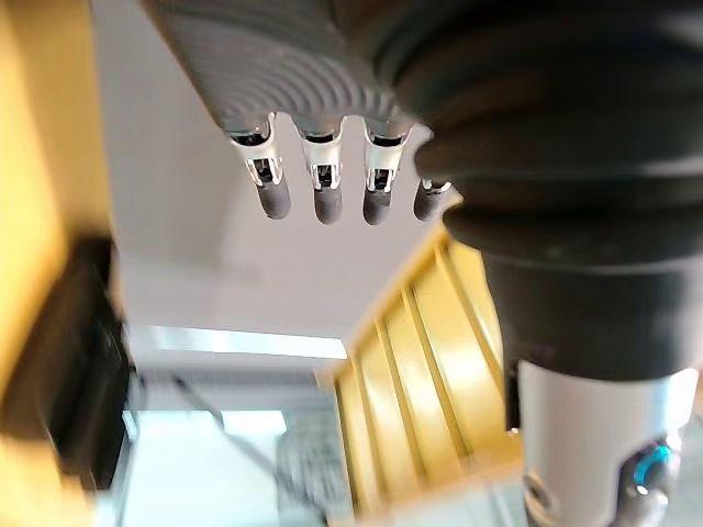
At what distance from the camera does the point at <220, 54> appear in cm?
7.7
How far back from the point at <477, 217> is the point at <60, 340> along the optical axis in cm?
23.1
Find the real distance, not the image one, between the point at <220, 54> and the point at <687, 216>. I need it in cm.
9.7
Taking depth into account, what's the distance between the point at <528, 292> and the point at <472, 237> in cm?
1.6
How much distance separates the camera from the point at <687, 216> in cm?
5.2
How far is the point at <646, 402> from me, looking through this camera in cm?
6.3
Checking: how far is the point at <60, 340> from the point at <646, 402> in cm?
40.5
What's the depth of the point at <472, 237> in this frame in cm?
7.1
